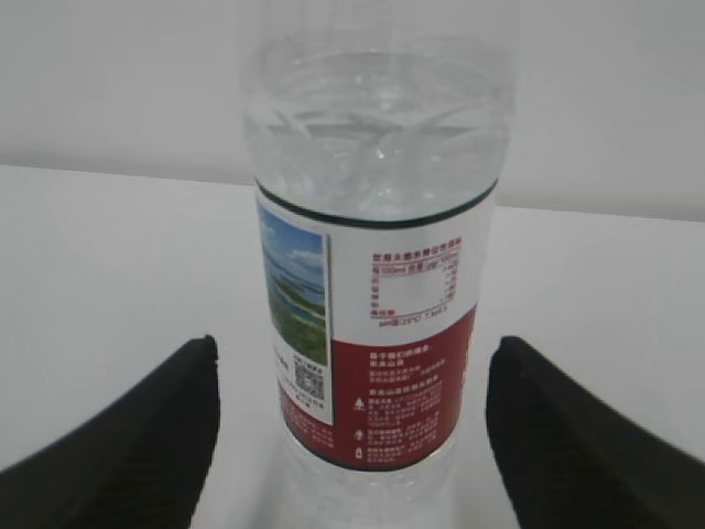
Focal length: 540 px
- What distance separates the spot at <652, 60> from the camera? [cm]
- 30.8 cm.
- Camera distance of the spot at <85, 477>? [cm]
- 6.8 cm.
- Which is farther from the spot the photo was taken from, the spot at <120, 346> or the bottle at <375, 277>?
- The spot at <120, 346>.
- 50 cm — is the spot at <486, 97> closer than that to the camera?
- Yes.
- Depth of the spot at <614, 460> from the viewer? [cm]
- 7.3 cm.
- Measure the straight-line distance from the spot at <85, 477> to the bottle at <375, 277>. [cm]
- 7.0 cm.
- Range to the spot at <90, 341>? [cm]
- 26.3 cm.
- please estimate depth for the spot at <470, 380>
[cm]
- 23.9 cm.
